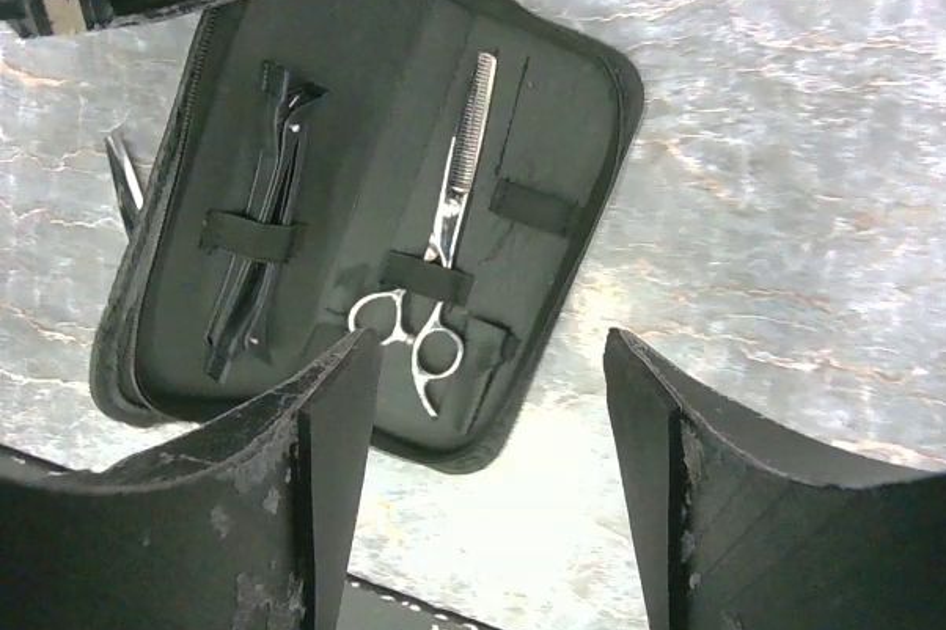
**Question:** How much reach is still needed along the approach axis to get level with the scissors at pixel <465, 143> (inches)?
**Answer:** 5.8 inches

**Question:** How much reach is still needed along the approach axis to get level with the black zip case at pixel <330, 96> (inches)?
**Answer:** 6.5 inches

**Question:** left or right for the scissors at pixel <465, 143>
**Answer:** left

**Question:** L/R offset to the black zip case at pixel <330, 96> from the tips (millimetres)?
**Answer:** left by 76 millimetres

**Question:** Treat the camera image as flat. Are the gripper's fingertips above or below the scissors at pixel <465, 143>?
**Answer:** below

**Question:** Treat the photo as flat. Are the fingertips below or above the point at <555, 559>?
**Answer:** above

